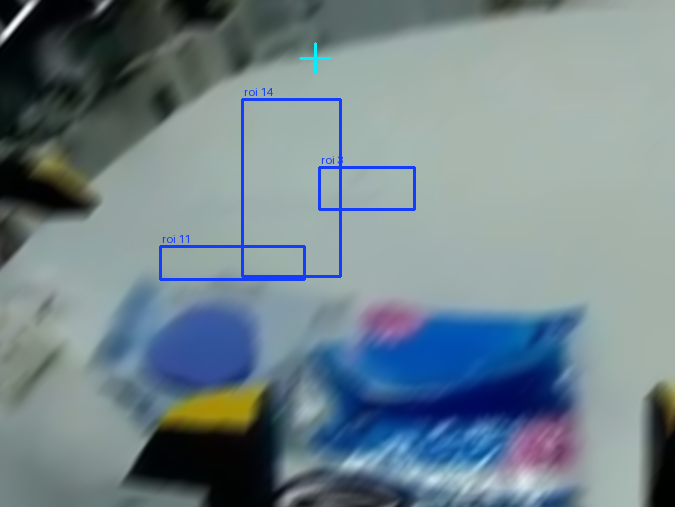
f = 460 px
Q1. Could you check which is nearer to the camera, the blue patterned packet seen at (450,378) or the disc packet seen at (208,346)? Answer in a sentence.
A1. In the comparison between the blue patterned packet seen at (450,378) and the disc packet seen at (208,346), the closer to the camera is the blue patterned packet.

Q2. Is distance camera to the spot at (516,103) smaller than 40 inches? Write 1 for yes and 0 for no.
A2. 1

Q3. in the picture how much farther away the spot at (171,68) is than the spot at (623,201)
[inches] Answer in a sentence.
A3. The depth of the spot at (171,68) minus the depth of the spot at (623,201) comes out to 148.4 inches.

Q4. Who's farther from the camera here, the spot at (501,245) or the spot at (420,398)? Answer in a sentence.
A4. Of the spot at (501,245) and the spot at (420,398), the camera is farther from the spot at (501,245).

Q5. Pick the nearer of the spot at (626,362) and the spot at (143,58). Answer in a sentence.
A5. Depth-wise, of the spot at (626,362) and the spot at (143,58), the nearer is the spot at (626,362).

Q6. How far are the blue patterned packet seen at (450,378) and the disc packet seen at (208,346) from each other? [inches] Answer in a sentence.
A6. A straight line from the blue patterned packet seen at (450,378) to the disc packet seen at (208,346) would be 6.9 inches long.

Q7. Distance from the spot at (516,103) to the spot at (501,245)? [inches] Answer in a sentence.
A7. From the spot at (501,245) to the spot at (516,103) it is 9.0 inches.

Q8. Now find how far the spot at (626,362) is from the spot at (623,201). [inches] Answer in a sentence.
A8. The actual distance between the spot at (623,201) and the spot at (626,362) is close to 5.3 inches.

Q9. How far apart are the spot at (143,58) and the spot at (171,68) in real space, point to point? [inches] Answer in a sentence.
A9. The spot at (143,58) and the spot at (171,68) are 38.7 inches apart.

